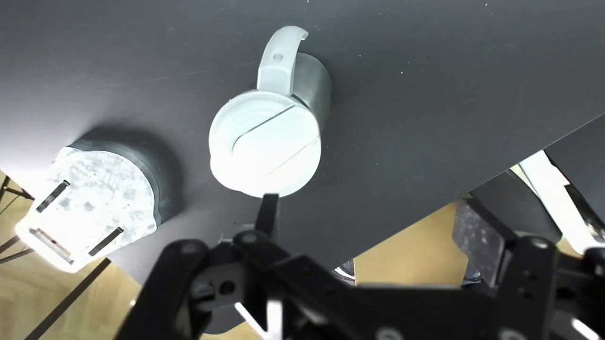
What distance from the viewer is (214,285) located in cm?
11.2

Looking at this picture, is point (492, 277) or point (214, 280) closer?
point (214, 280)

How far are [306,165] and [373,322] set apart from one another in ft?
0.648

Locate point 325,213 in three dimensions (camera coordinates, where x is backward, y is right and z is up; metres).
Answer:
(-0.568, 0.035, -0.068)

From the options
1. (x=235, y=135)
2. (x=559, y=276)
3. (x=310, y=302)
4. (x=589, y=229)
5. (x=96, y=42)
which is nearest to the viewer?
(x=310, y=302)

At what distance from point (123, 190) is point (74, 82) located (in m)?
0.173

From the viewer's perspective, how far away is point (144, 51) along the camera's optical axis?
1.571 feet

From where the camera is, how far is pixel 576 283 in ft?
0.369

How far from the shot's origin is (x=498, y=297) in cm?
8.2

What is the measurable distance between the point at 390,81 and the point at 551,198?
0.417 m

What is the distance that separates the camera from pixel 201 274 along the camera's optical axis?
0.340 feet

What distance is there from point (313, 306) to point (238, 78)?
1.461ft

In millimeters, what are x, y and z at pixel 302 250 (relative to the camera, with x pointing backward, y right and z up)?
(-605, -3, -138)

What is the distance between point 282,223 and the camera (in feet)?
1.911

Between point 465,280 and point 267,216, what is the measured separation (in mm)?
974

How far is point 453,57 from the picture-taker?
0.450m

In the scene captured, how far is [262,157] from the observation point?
262mm

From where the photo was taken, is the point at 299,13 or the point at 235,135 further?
the point at 299,13

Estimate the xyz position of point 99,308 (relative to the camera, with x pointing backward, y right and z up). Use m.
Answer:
(-1.771, -1.039, -0.698)

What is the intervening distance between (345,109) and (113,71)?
335mm

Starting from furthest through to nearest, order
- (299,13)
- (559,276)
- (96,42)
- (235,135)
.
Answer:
(96,42) → (299,13) → (235,135) → (559,276)

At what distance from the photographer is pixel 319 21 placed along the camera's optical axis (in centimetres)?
44.6
